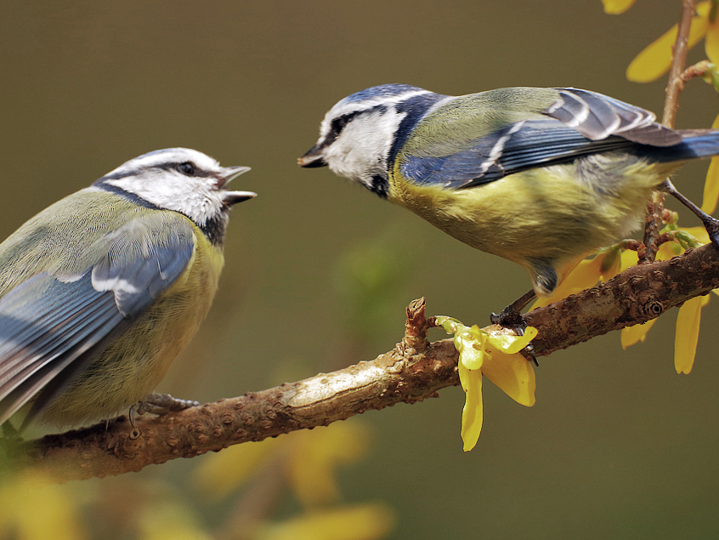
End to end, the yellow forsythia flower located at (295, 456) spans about 35 millimetres.
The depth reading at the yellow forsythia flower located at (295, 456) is 148 millimetres.
